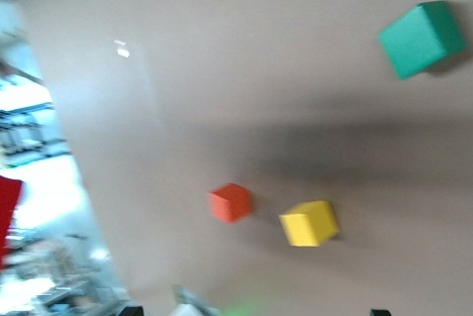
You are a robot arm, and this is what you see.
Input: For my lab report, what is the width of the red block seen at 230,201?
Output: 7.0 cm
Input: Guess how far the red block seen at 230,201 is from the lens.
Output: 65.5 cm
